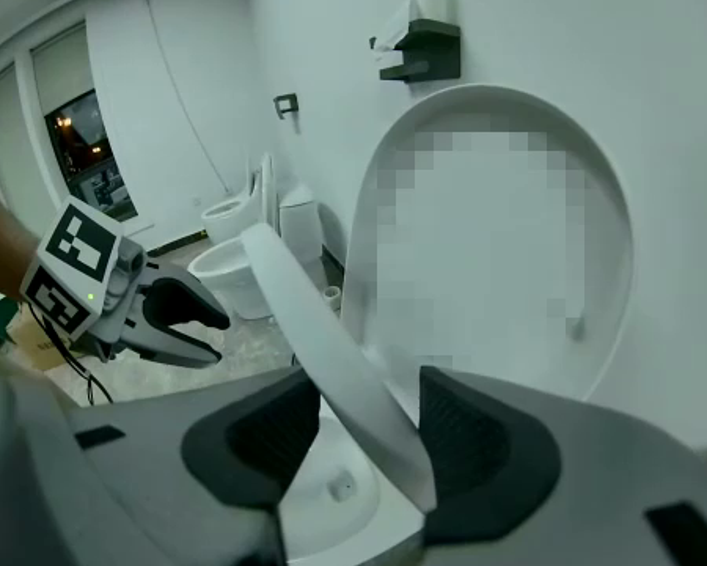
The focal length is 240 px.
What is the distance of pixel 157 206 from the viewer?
197.9 centimetres

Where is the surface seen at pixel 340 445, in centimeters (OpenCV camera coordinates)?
(-4.0, 44.7, 59.9)

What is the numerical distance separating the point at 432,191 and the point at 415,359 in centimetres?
28.0

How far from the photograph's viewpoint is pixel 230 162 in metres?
2.07

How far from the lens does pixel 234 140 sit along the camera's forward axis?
6.460 ft

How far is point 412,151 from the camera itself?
0.27 metres

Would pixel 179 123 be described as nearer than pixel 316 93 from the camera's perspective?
No

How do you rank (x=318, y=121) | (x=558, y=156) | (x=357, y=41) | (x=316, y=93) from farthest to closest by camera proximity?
(x=318, y=121) → (x=316, y=93) → (x=357, y=41) → (x=558, y=156)

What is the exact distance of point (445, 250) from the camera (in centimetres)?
28.0

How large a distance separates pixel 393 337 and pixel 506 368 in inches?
8.77

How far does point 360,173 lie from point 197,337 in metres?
1.31

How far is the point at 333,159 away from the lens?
0.99 metres

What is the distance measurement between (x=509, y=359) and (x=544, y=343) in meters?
0.05

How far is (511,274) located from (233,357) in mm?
1316

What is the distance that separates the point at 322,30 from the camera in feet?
1.95

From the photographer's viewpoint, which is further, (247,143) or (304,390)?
(247,143)

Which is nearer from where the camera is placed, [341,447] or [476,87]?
[476,87]

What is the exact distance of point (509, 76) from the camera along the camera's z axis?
0.24 meters

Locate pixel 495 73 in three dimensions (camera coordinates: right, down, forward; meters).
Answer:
(0.231, -0.336, 0.257)

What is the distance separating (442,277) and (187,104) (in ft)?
8.72

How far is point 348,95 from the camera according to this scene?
664mm

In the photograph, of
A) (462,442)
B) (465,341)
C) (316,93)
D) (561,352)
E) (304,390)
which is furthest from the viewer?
(316,93)

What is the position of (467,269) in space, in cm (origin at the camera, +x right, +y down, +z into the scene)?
(13.3, -1.3, 26.0)
